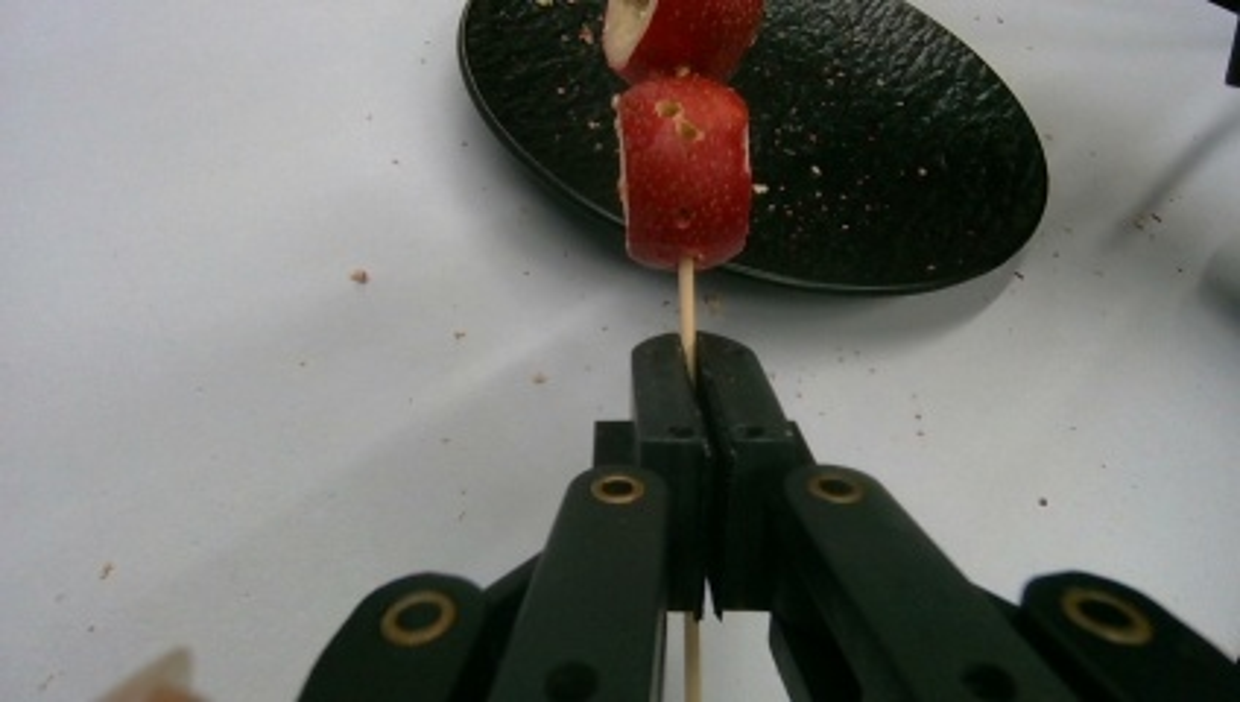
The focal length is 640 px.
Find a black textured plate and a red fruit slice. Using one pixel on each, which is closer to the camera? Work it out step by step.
Black textured plate: at (893, 138), depth ≈ 23.5 cm
Red fruit slice: at (682, 115), depth ≈ 9.2 cm
Depths: 9.2 < 23.5
Closer: red fruit slice
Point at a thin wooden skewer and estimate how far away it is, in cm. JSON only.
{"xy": [685, 261], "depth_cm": 10.1}
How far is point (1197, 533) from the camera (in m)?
0.167
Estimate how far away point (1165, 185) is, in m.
0.270
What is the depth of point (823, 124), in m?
0.235
